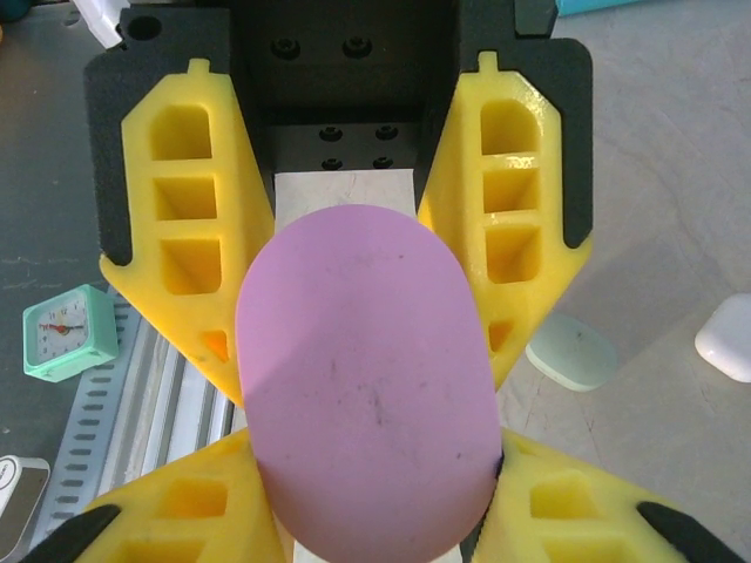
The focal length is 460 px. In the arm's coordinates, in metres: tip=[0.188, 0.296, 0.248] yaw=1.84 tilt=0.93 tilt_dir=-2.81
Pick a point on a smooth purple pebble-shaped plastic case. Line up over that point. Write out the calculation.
Smooth purple pebble-shaped plastic case: at (366, 378)
Spot straight below the gripper: (377, 456)
Offset right in the image ≈ 0.001 m
Offset up in the image ≈ 0.008 m
Image right, in the arm's axes = (cos(yaw), sin(yaw)) = (cos(1.84), sin(1.84)) = (-0.266, 0.964)
Image up, in the arm's axes = (-sin(yaw), cos(yaw)) = (-0.964, -0.266)
Move = offset right × image right + offset up × image up = 0.001 × (-0.266, 0.964) + 0.008 × (-0.964, -0.266) = (-0.008, -0.001) m
Target = tip + move = (0.188, 0.296) + (-0.008, -0.001) = (0.180, 0.295) m
Length of the move = √((-0.008)² + (-0.001)²) = 0.008 m
Lined up before moving (within 0.02 m)? 0.008 < 0.02, so yes
